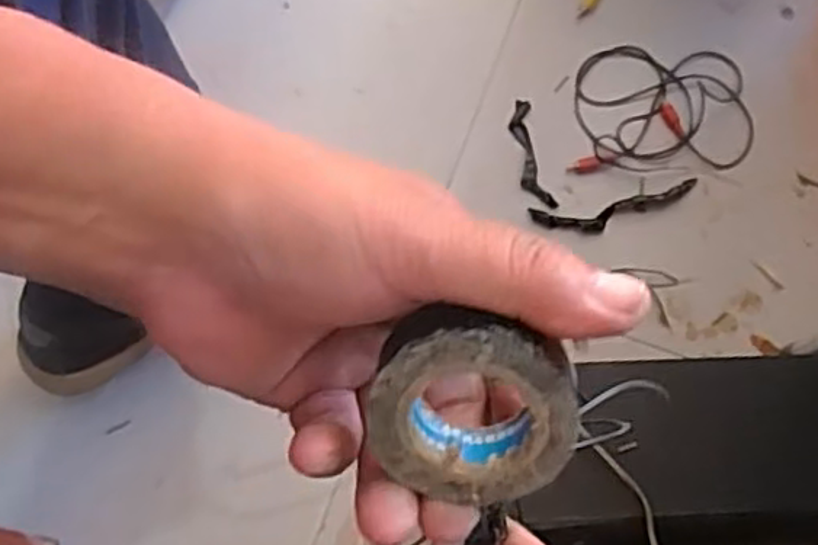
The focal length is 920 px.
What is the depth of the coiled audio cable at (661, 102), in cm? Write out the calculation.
Endpoints: (572, 111), (750, 111)
Physical span ≈ 16.5 cm
Apparent span = 750 - 572 = 178 px
Depth = focal length · physical span / apparent span = 920 · 16.5 / 178 = 85.3 cm
